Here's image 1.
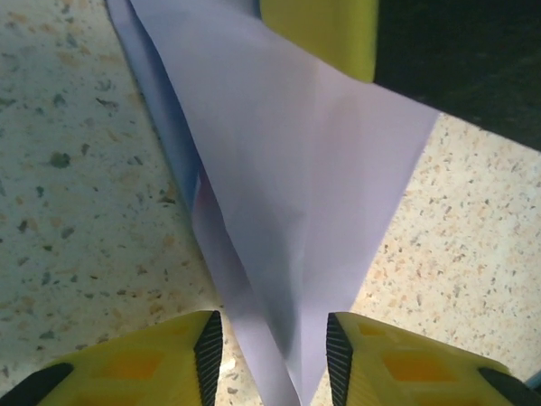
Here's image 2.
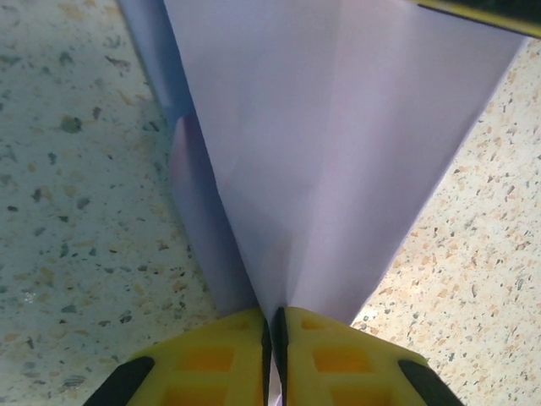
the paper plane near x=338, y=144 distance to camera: 3.5 inches.
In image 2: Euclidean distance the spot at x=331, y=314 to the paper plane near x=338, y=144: 2.1 inches.
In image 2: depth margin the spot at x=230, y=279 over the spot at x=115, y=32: 0.9 inches.
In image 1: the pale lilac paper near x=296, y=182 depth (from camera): 4.1 inches.
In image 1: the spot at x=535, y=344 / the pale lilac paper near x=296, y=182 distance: 8.8 inches.
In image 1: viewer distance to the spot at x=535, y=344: 8.8 inches.
